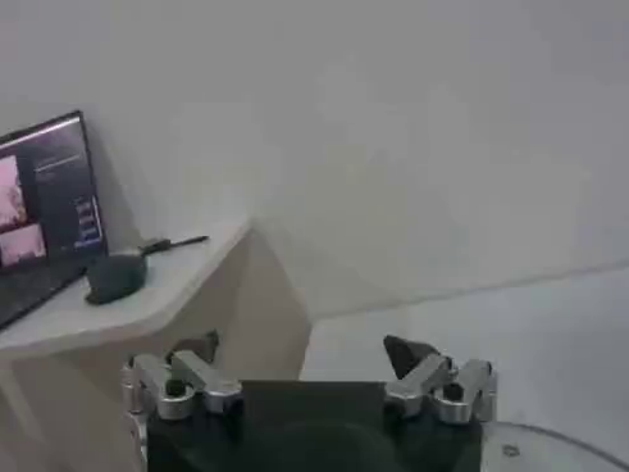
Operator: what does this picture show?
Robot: it's a gripper's view of two white surfaces against a pale wall, with a laptop and a dark mouse-like object on the left one.
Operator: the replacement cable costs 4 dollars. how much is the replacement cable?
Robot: it costs 4 dollars.
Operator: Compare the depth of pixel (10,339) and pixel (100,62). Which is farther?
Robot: pixel (100,62)
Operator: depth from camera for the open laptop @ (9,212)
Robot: roughly 0.685 m
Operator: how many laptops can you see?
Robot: there's one laptop.
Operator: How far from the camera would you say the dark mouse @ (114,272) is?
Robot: roughly 0.444 m
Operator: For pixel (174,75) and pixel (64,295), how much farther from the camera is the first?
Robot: roughly 0.126 m
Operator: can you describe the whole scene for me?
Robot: a robot gripper with silver linkages and dark fingers reaches in from the bottom, in front of a plain pale wall. on the left, a laptop with its screen on sits on a white surface next to a dark rounded object that looks like a mouse. another white surface stretches off to the right and looks mostly empty, apart from a thin cable near the bottom.
